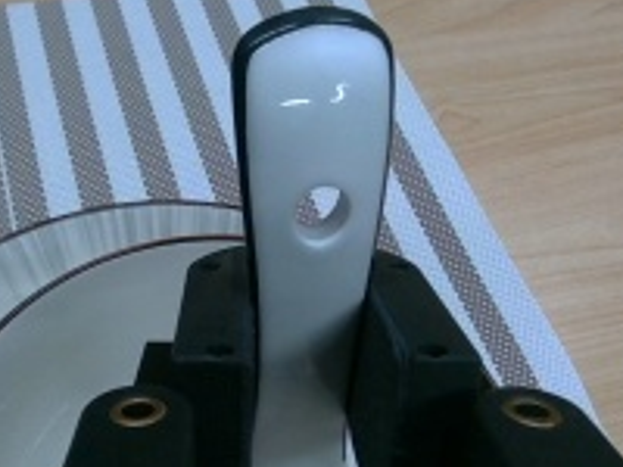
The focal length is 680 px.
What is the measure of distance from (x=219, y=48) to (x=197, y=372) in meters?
0.222

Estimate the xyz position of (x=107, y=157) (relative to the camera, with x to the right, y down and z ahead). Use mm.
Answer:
(-73, -27, 239)

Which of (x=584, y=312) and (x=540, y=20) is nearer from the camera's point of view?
(x=584, y=312)

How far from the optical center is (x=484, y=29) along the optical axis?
12.29 inches

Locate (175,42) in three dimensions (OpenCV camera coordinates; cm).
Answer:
(-5.5, -7.7, 27.5)

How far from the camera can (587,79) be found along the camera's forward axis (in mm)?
307

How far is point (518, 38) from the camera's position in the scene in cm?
31.3

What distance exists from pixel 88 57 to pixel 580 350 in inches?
8.22

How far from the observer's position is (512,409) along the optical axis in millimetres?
76

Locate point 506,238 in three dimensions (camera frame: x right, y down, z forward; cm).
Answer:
(6.9, 0.2, 25.3)

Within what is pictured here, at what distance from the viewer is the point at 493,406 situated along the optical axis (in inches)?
3.00

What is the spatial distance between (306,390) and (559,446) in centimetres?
3.8

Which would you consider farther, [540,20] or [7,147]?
[540,20]

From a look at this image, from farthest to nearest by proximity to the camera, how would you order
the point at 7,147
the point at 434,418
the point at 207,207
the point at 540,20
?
1. the point at 540,20
2. the point at 7,147
3. the point at 207,207
4. the point at 434,418

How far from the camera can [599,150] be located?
285 mm

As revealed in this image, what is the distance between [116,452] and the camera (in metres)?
0.064

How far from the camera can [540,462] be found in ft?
0.219

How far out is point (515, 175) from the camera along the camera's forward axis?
0.885ft

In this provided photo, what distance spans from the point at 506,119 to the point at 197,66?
0.410 ft

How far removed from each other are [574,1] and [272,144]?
29.5 cm

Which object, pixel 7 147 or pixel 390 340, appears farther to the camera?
pixel 7 147

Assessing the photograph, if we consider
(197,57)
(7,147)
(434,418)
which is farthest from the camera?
(197,57)
